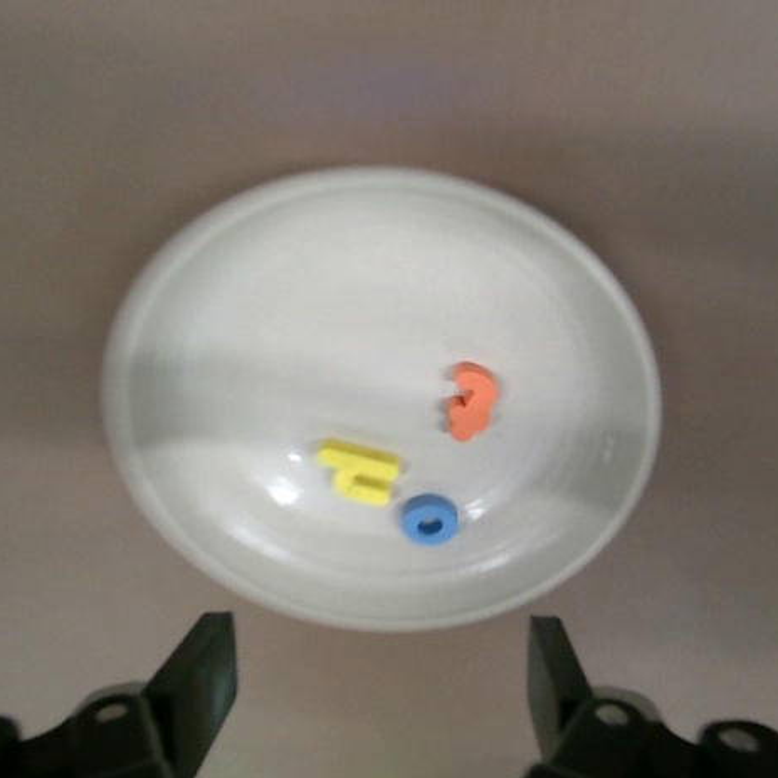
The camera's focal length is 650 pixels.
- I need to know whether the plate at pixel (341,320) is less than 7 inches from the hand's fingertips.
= Yes.
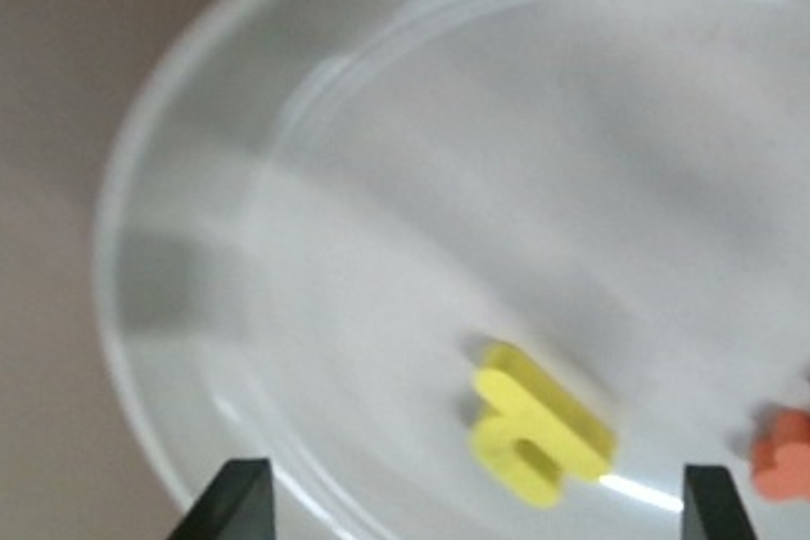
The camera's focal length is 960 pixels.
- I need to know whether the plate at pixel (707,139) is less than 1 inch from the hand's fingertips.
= No.
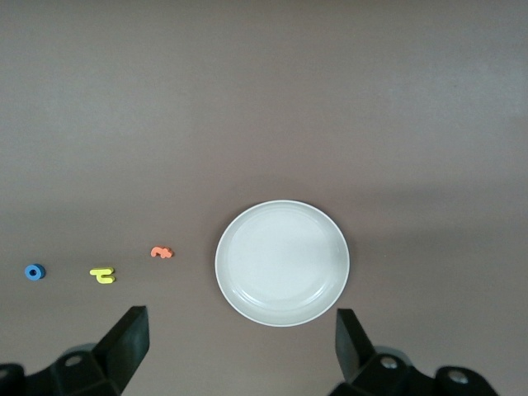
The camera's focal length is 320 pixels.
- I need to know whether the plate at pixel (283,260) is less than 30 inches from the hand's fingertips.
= Yes.
